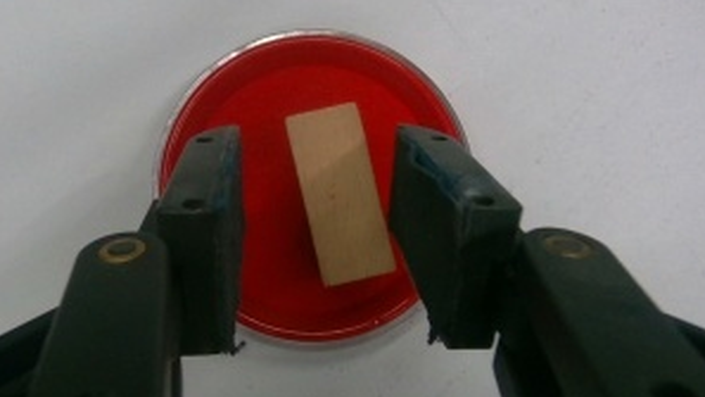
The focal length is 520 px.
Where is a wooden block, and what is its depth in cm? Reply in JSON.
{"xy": [326, 129], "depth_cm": 10.3}
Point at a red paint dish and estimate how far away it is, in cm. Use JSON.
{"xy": [302, 72], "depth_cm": 13.2}
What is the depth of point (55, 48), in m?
0.15
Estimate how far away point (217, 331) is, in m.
0.08
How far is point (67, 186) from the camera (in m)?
0.14
